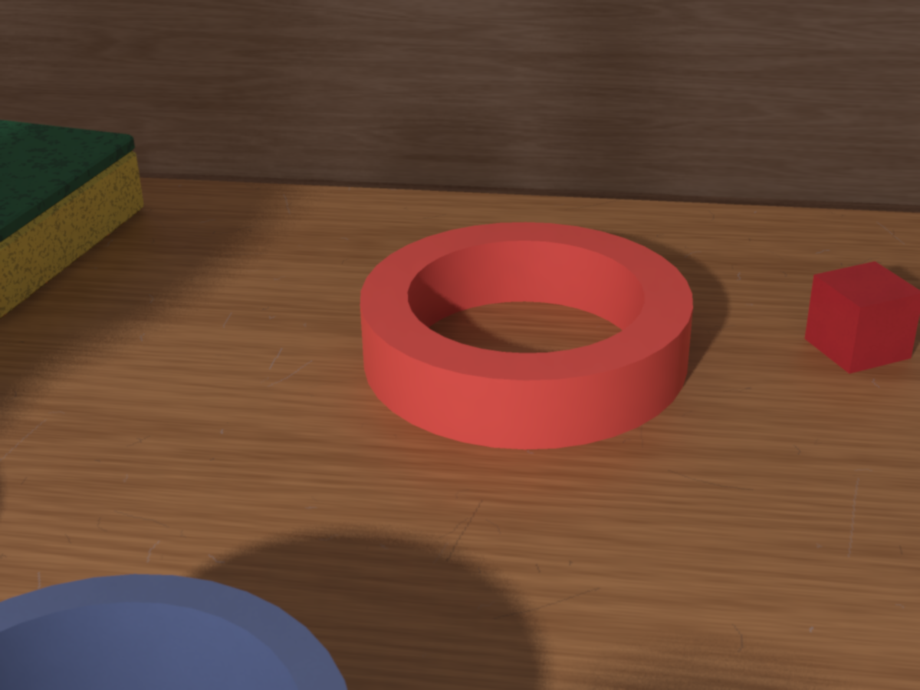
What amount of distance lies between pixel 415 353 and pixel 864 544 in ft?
0.447

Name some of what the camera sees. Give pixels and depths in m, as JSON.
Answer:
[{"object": "block", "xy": [862, 317], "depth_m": 0.396}]

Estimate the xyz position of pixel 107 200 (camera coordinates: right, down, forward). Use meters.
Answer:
(-0.138, -0.057, 0.496)

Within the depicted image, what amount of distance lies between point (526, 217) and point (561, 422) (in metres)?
0.162

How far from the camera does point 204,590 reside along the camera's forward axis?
0.811ft

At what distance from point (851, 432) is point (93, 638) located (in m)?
0.231

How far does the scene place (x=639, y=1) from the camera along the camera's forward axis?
8.475 feet

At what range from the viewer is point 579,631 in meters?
0.307

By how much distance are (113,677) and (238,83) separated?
265.3cm

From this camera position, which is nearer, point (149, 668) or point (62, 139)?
point (149, 668)

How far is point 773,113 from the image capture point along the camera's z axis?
2663 millimetres

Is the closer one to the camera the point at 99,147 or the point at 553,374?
the point at 553,374

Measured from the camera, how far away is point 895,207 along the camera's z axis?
271.2 cm

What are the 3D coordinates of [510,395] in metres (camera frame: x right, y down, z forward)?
(0.014, 0.014, 0.364)

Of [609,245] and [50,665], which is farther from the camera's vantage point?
[609,245]

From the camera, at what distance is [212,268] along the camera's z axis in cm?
47.7

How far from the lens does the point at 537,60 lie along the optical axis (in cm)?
267.5

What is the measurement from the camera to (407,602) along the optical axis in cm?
31.7
